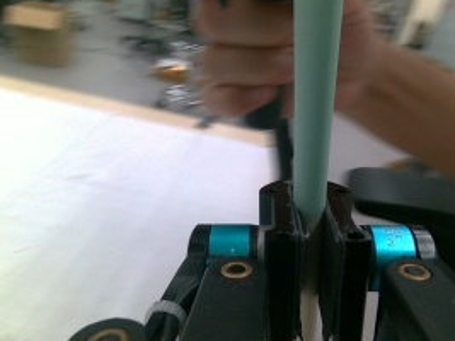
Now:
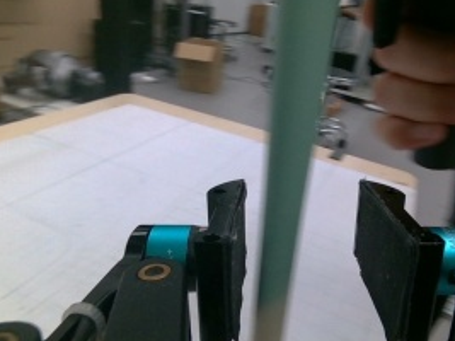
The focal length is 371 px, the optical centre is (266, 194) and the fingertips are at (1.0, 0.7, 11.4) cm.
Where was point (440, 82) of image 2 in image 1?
[269, 46]
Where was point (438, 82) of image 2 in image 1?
[268, 46]
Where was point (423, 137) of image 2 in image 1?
[257, 99]
